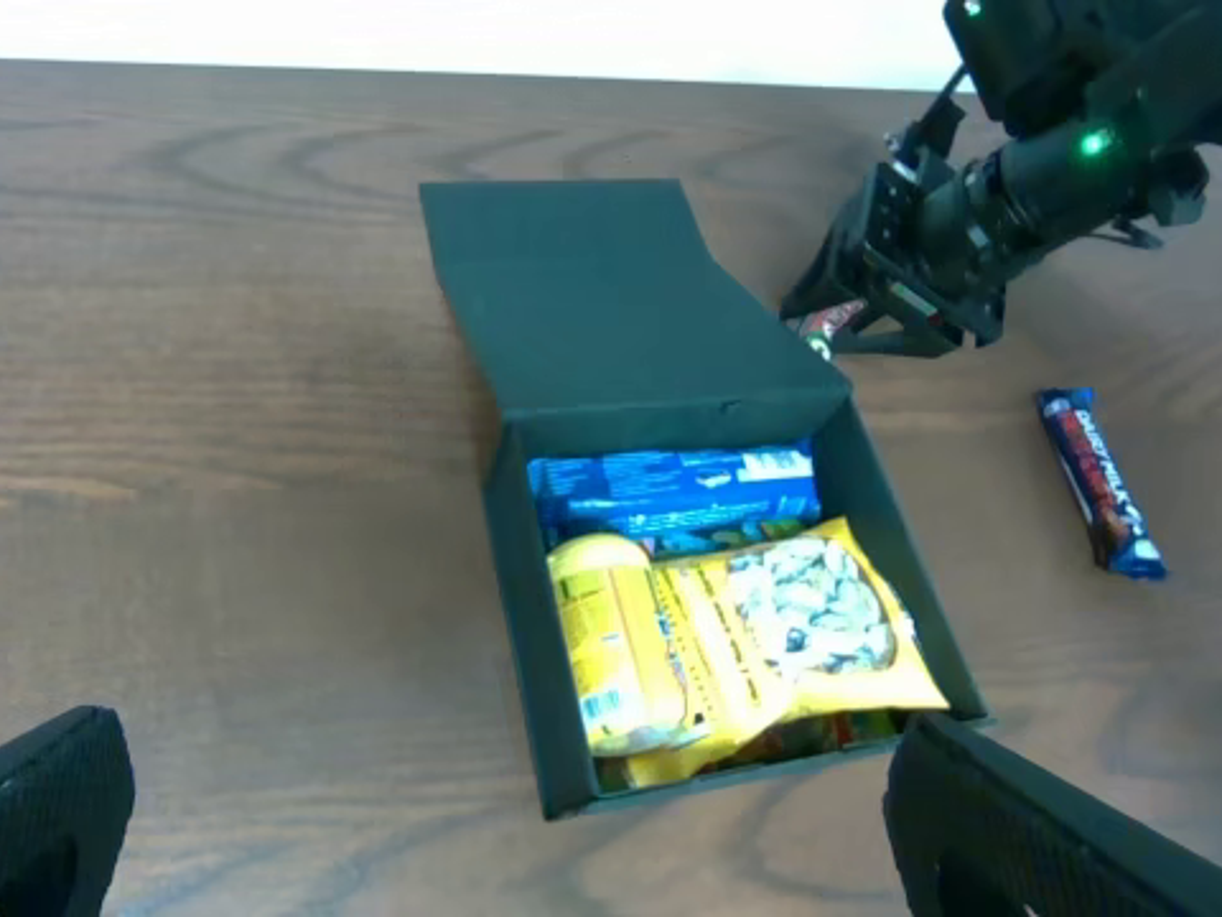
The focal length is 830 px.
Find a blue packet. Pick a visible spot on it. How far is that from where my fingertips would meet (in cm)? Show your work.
Where the fingertips would meet: pixel (494, 752), depth ≈ 9.5 cm
Blue packet: pixel (1126, 556), depth ≈ 50.4 cm
Forward = object depth − fingertip depth = 50.4 − 9.5 = 40.9 cm
Right of the fingertips ≈ 38.5 cm
Down from the fingertips ≈ 2.6 cm
Distance = √(forward² + right² + down²) = √(40.9² + 38.5² + 2.6²) = 56.2 cm
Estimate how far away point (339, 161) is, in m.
0.576
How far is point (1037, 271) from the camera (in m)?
0.647
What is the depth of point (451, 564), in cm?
45.0
